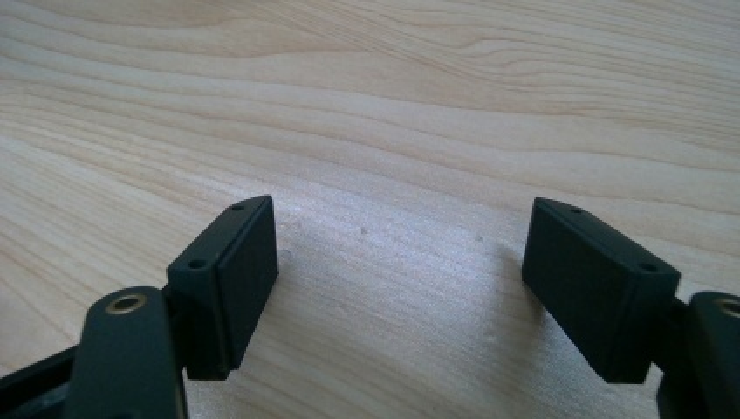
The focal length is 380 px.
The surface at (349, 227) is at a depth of 4 in.
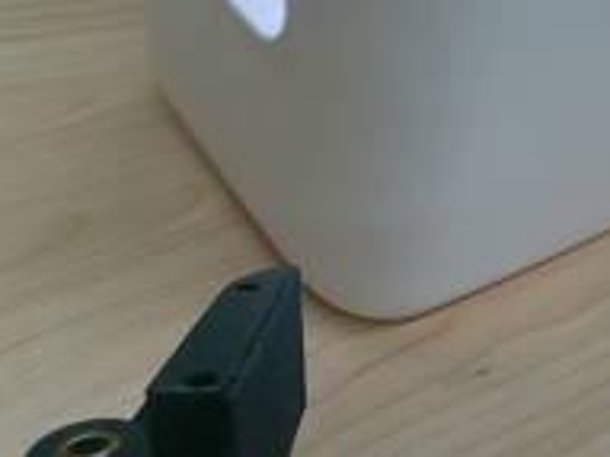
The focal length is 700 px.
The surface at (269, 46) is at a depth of 7 in.
